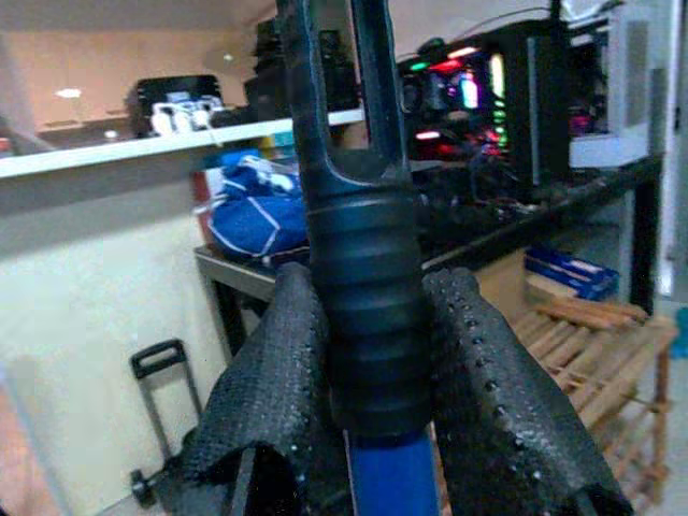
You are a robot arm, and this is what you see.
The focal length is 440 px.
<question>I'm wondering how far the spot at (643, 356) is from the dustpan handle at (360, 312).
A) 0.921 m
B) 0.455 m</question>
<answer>A</answer>
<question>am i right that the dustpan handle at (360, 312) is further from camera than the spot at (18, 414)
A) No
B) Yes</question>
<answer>A</answer>
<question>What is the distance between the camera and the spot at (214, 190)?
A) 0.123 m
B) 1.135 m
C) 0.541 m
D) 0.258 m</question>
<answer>B</answer>
